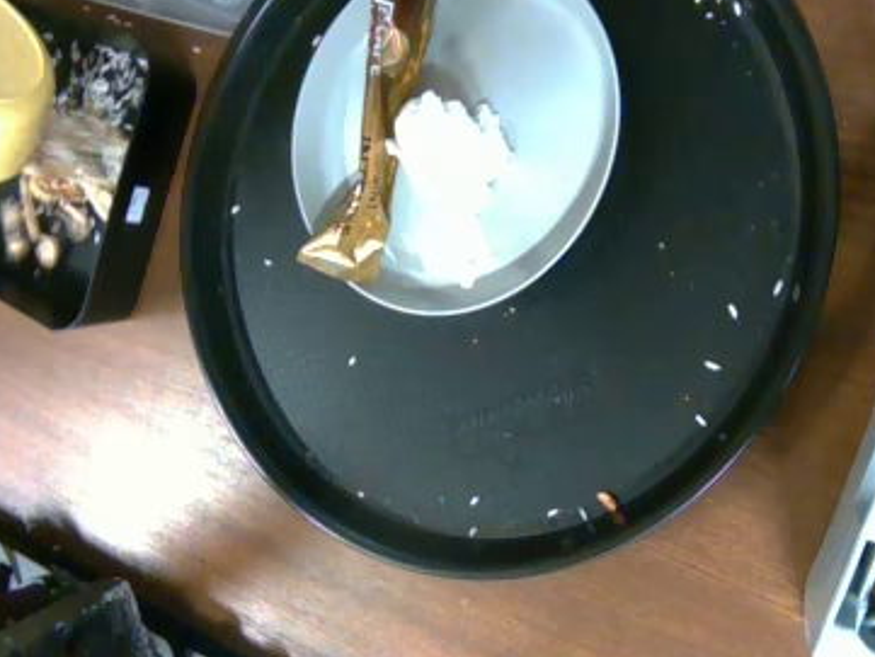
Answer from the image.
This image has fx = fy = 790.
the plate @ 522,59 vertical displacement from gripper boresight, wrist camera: 3.4cm up
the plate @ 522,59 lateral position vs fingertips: 0.3cm to the right
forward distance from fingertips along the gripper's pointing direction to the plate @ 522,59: 35.2cm
